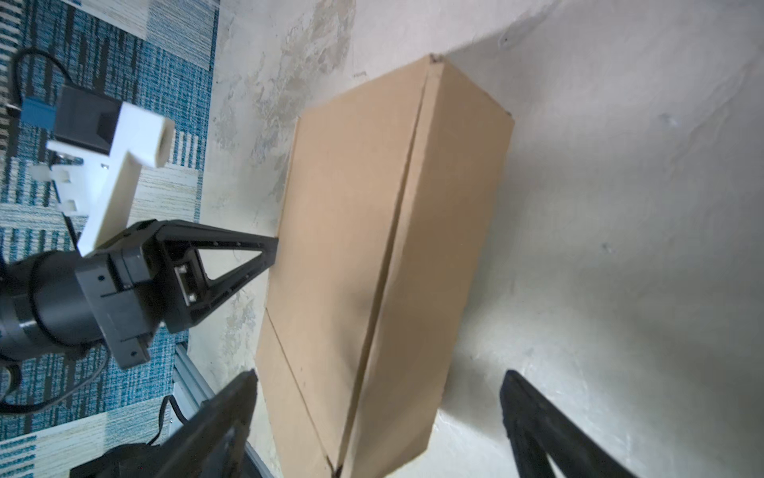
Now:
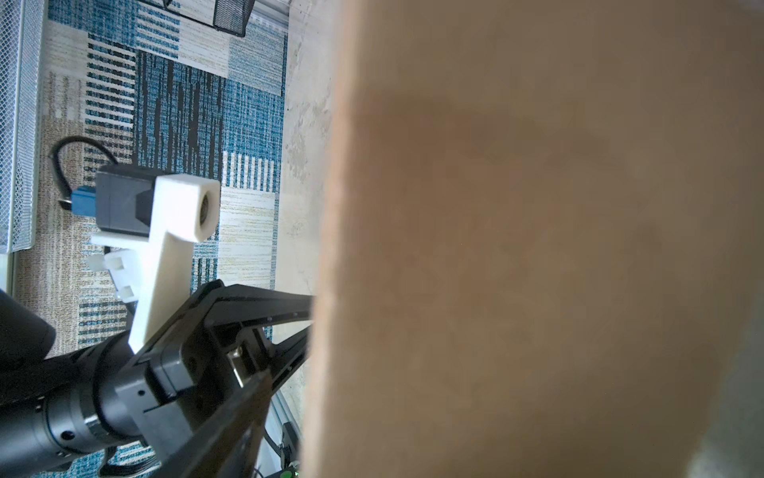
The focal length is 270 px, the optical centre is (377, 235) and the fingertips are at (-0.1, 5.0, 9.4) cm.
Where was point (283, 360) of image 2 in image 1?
[220, 287]
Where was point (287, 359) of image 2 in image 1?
[225, 285]
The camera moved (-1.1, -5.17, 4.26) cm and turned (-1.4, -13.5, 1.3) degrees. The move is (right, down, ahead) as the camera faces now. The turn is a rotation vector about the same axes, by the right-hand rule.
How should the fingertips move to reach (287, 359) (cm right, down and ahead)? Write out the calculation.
Match in image 1: (225, 285)
Lens distortion: small
Without the rotation = (225, 285) rotated by (1.4, 13.5, -1.3) degrees = (302, 276)
Parallax in y = 276 - 359 = -83 px
Pixels from centre = 276 - 235 = 41 px
Depth = (focal length · move down - pixels from centre · move ahead) / parallax = (270 · (-5.17) - 41 · 4.26) / (-83) = (-1395.9 - 174.66) / (-83) = -1570.56 / (-83) = 18.9 cm
Right of the camera ≈ -6.4 cm
Down from the camera ≈ 8.2 cm
From the fingertips = (right, down, depth) - fingertips = (-6.4, 8.2, 18.9) - (-0.1, 5.0, 9.4) = (-6.3, 3.2, 9.5) cm
Between the fingers? no
